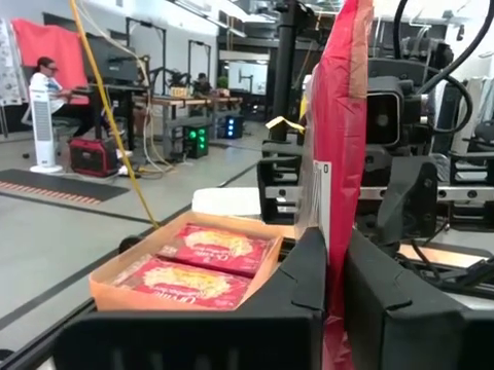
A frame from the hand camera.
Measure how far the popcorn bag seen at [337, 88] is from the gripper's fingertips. Around 2.0 in, I'd say.
